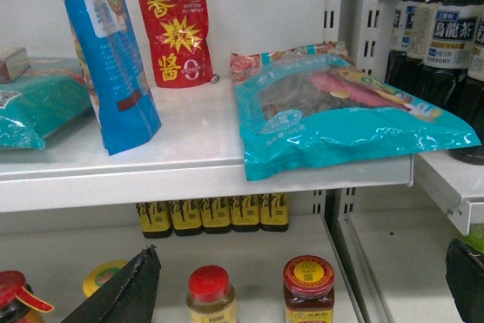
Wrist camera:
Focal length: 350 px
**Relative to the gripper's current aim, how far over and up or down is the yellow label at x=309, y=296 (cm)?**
4.8 centimeters right, then 28.8 centimeters down

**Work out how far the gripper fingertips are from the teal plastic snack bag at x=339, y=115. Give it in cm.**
23.8 centimeters

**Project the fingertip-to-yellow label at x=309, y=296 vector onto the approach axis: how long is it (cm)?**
24.3 centimeters

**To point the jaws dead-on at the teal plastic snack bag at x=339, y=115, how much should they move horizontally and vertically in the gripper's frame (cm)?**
5.8 centimeters right, then 3.6 centimeters down

